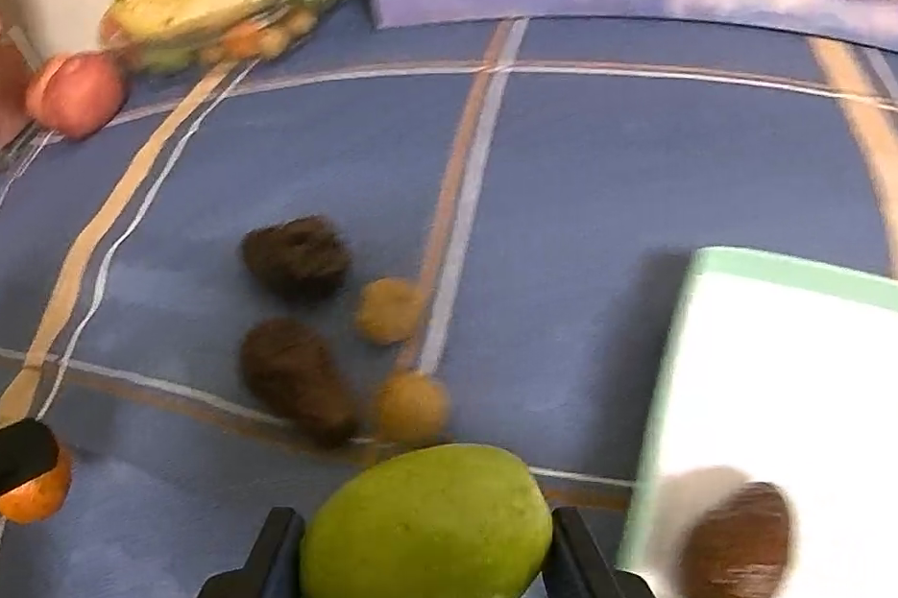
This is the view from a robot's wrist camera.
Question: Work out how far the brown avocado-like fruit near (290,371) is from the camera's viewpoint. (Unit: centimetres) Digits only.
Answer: 20.6

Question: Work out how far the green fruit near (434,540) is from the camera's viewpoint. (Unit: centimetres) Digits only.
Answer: 9.1

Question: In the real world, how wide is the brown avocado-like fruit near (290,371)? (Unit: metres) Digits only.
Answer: 0.030

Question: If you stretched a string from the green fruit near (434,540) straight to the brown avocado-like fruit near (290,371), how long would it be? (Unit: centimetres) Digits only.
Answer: 12.7

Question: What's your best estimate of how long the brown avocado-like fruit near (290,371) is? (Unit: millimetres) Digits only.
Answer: 53

